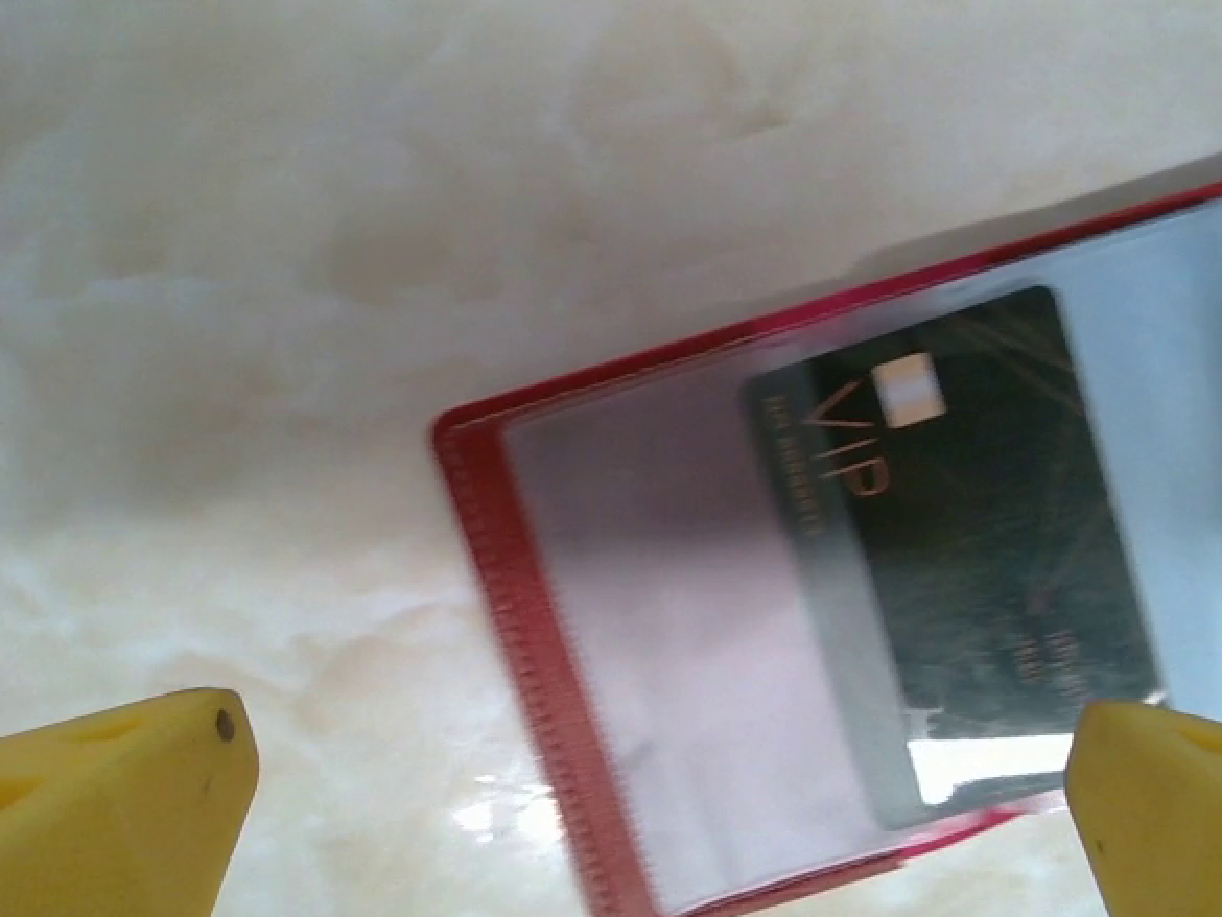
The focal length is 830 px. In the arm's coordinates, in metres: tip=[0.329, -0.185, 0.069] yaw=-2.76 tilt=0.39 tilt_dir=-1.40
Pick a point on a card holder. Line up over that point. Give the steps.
Card holder: pixel (819, 560)
Spot straight below the gripper: (634, 602)
Offset right in the picture ~ 0.034 m
Offset up in the picture ~ 0.008 m
Picture right, in the arm's axes = (cos(yaw), sin(yaw)) = (cos(-2.76), sin(-2.76)) = (-0.928, -0.372)
Picture up, in the arm's axes = (-sin(yaw), cos(yaw)) = (0.372, -0.928)
Move = offset right * picture right + offset up * picture up = 0.034 * (-0.928, -0.372) + 0.008 * (0.372, -0.928) = (-0.029, -0.020) m
Target = tip + move = (0.329, -0.185) + (-0.029, -0.020) = (0.300, -0.205) m
Distance to move = sqrt((-0.029)**2 + (-0.020)**2) = 0.035 m
Lined up before the move (within 0.02 m)? 0.035 >= 0.02, so no
